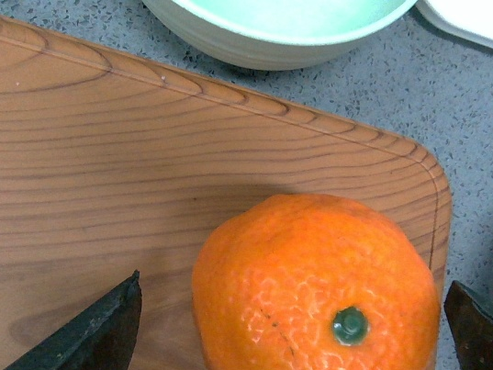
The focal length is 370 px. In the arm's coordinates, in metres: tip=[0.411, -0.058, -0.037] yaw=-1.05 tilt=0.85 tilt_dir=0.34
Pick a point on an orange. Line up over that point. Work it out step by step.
Orange: at (316, 312)
Spot straight below the gripper: (293, 292)
Offset right in the image ≈ 0.000 m
Offset up in the image ≈ -0.007 m
Image right, in the arm's axes = (cos(yaw), sin(yaw)) = (cos(-1.05), sin(-1.05)) = (0.498, -0.867)
Image up, in the arm's axes = (-sin(yaw), cos(yaw)) = (0.867, 0.498)
Move = offset right × image right + offset up × image up = 0.000 × (0.498, -0.867) + (-0.007) × (0.867, 0.498) = (-0.006, -0.003) m
Goal = tip + move = (0.411, -0.058) + (-0.006, -0.003) = (0.405, -0.061) m
Distance to move = √((-0.006)² + (-0.003)²) = 0.007 m
Lined up before moving (within 0.02 m)? 0.007 < 0.02, so yes
